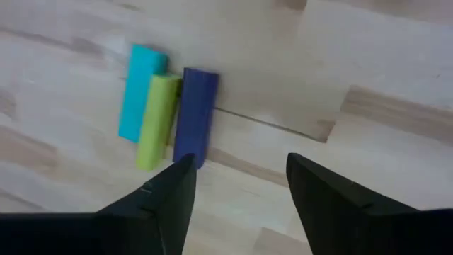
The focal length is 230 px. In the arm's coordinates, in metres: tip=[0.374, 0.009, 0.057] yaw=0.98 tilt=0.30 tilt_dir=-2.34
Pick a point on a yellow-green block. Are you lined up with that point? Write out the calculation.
Yellow-green block: at (161, 105)
Spot straight below the gripper: (266, 123)
Gap right in the image: about -0.073 m
Gap up in the image: about 0.015 m
Image right, in the arm's axes = (cos(yaw), sin(yaw)) = (cos(0.98), sin(0.98)) = (0.557, 0.830)
Image up, in the arm's axes = (-sin(yaw), cos(yaw)) = (-0.830, 0.557)
Move = gap right * image right + gap up * image up = -0.073 * (0.557, 0.830) + 0.015 * (-0.830, 0.557) = (-0.053, -0.052) m
Goal = tip + move = (0.374, 0.009) + (-0.053, -0.052) = (0.321, -0.043) m
Length of the move = sqrt((-0.053)^2 + (-0.052)^2) = 0.074 m
Lined up (within 0.02 m)? 0.074 >= 0.02, so no
